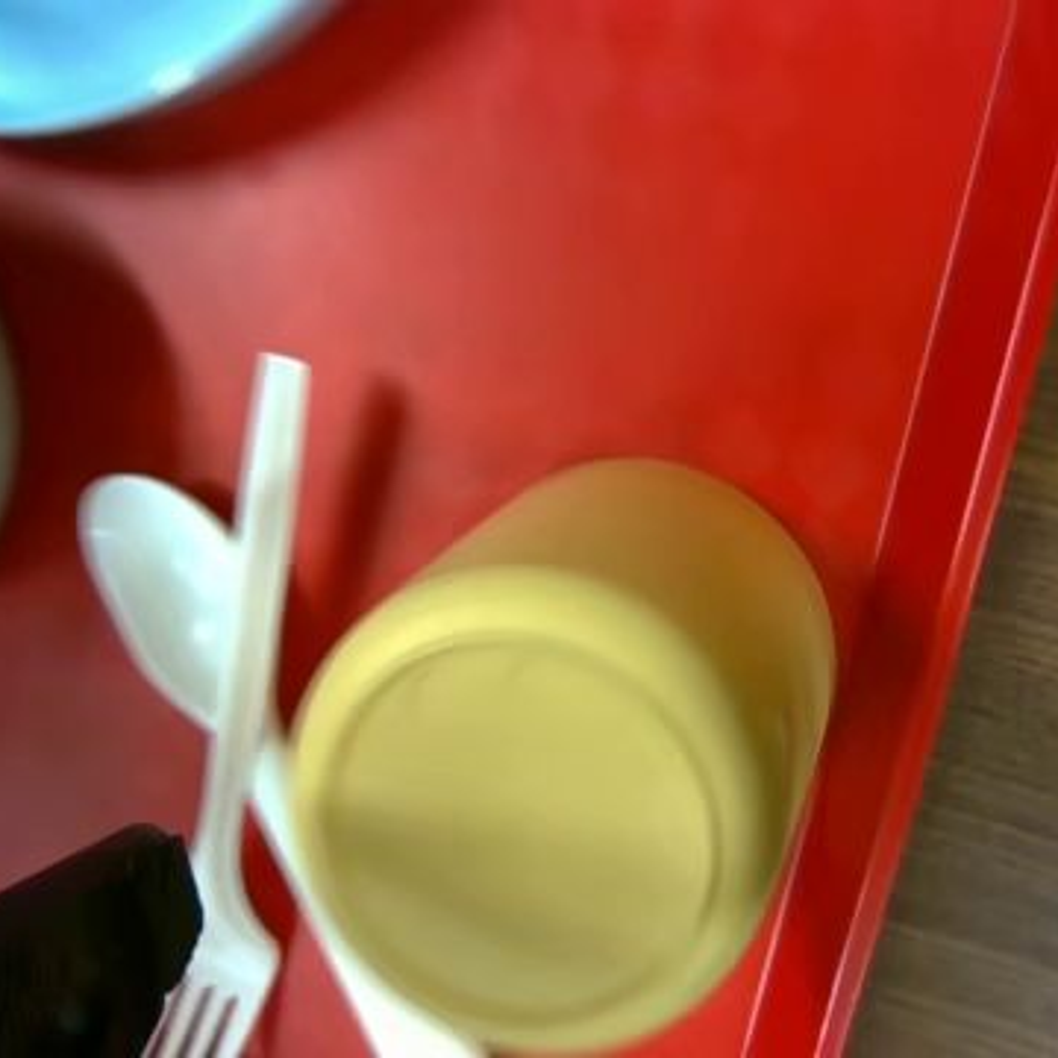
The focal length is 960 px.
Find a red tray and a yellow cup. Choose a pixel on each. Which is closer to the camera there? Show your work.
Red tray: at (612, 230), depth ≈ 17.8 cm
Yellow cup: at (565, 709), depth ≈ 9.9 cm
Comparison: 9.9 < 17.8
Closer to the camera: yellow cup
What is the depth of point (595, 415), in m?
0.182
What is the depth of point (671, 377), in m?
0.179
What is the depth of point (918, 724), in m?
0.161
